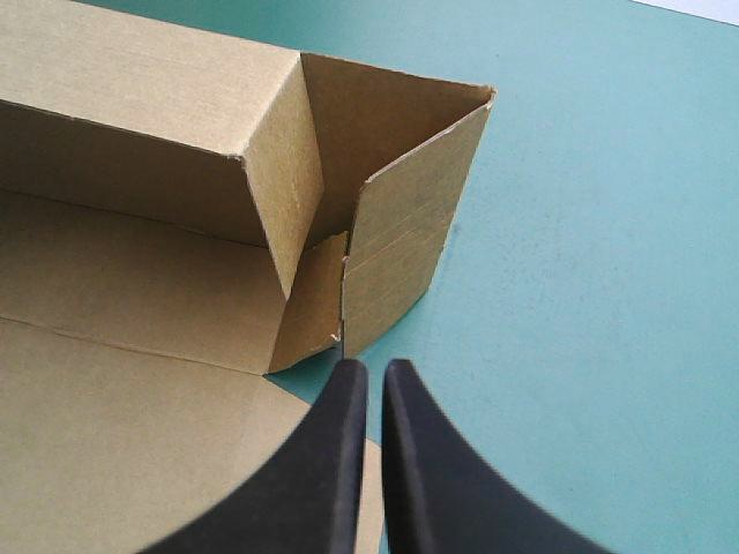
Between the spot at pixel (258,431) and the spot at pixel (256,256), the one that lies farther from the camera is the spot at pixel (256,256).
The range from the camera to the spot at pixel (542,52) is 58.4 centimeters.
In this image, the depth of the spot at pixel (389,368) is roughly 11.5 centimeters.
